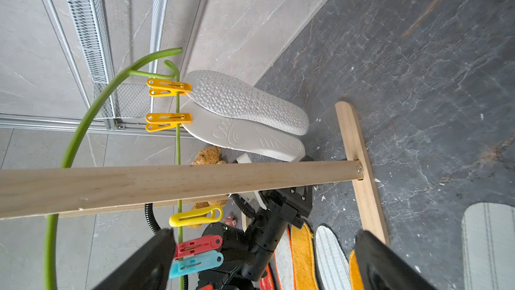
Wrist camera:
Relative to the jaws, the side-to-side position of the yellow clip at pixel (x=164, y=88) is 5.7 inches to the left.
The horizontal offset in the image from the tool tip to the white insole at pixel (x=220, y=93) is 3.0 inches to the left.
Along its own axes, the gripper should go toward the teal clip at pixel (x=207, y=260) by 2.6 inches to the left and 5.0 inches down.
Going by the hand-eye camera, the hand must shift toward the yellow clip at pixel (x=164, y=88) up.
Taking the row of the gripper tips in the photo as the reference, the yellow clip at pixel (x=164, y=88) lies above it.
